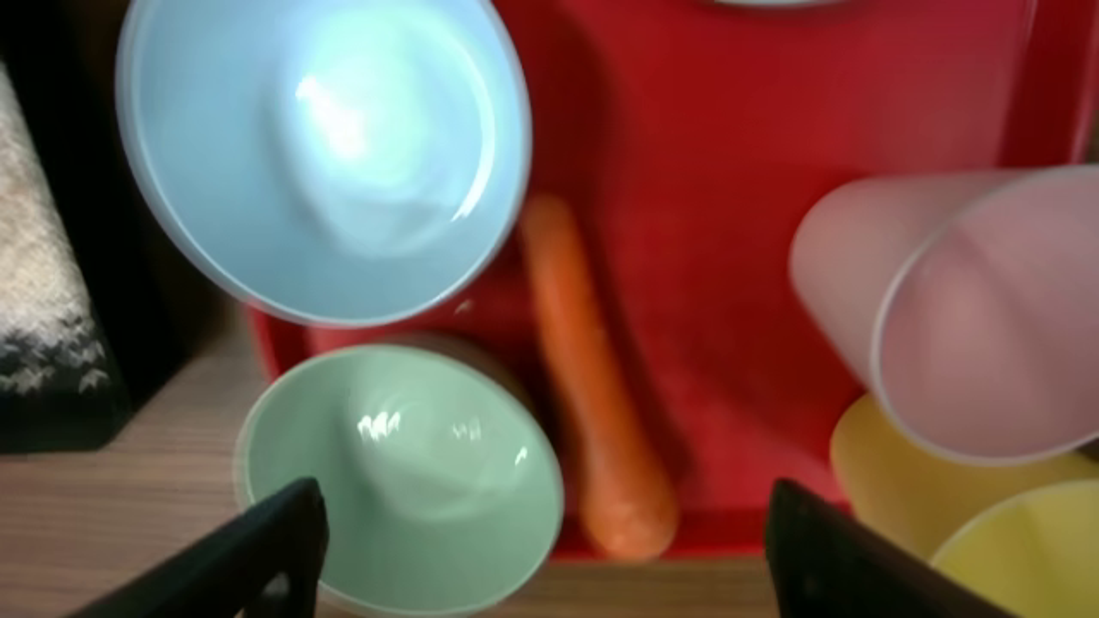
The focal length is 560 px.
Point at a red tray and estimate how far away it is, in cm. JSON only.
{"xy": [718, 109], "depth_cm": 19.9}
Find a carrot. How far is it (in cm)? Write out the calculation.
Location: (627, 495)
Opposite edges: (557, 200), (639, 558)
Span in the image = √((639 - 557)² + (558 - 200)²) = 367 px
Real span ≈ 14.6 cm
Distance = focal length · real span / span in the image = 560 · 14.6 / 367 = 22.3 cm
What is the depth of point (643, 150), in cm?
20.5
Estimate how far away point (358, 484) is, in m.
0.254
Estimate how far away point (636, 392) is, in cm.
23.7
